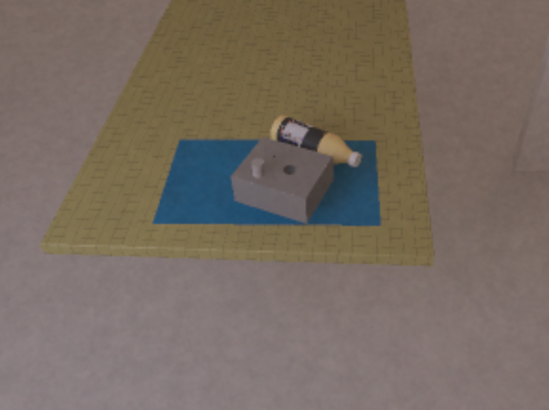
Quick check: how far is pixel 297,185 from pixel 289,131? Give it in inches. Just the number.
6.9

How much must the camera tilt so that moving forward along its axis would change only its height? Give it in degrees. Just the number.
44

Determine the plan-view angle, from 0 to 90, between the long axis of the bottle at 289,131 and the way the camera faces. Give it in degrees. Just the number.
50

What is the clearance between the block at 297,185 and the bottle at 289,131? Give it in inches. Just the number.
0.9

